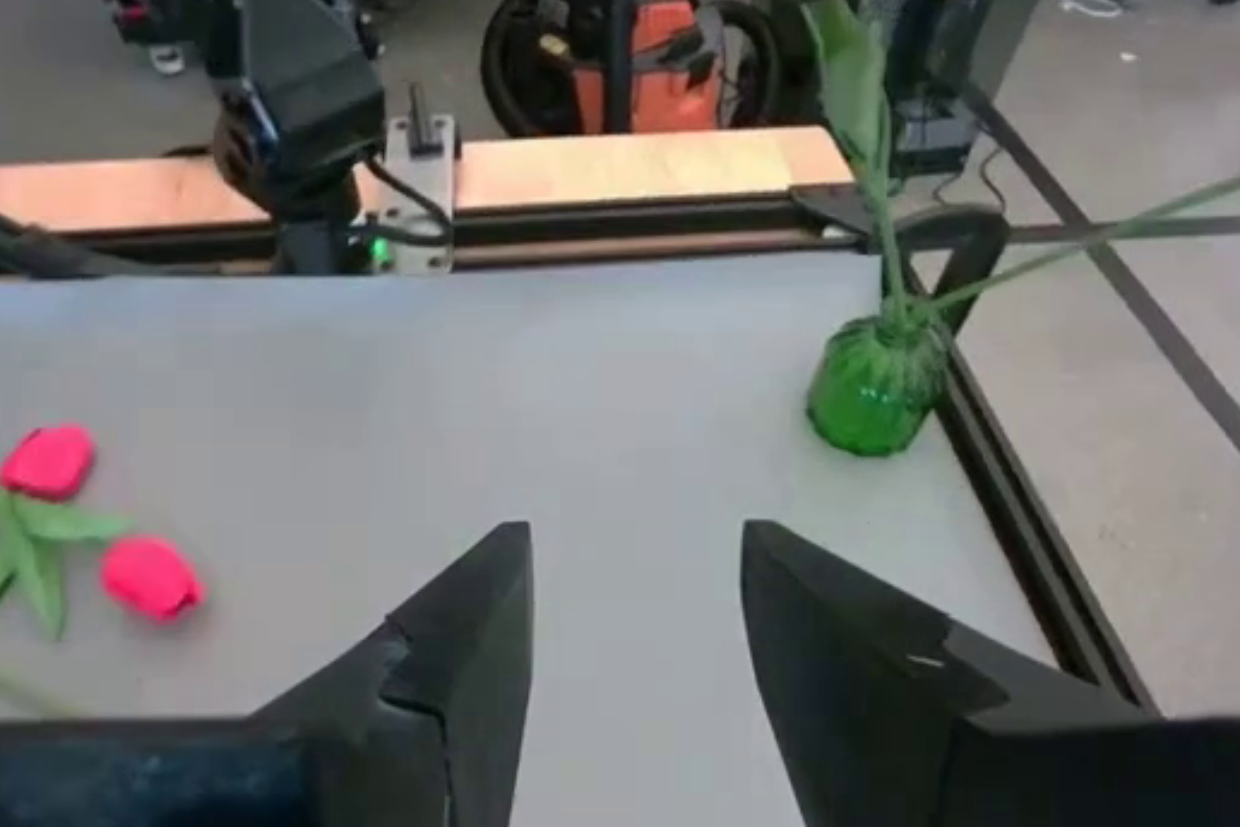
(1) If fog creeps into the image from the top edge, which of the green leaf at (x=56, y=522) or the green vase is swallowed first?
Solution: the green vase
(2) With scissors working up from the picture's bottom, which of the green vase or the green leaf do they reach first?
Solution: the green leaf
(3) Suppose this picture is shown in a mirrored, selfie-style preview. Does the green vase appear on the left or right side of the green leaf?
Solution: left
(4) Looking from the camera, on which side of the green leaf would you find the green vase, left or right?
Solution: right
